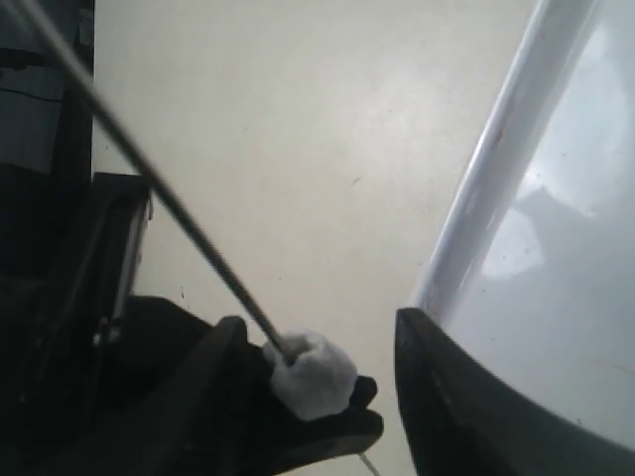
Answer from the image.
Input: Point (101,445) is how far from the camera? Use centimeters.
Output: ~6.8cm
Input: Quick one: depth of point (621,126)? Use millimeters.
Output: ~162mm
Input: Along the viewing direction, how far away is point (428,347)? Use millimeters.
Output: ~95mm
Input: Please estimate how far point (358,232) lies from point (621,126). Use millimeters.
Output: ~136mm
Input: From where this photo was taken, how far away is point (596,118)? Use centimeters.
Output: ~16.8cm
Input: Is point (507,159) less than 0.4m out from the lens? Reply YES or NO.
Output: YES
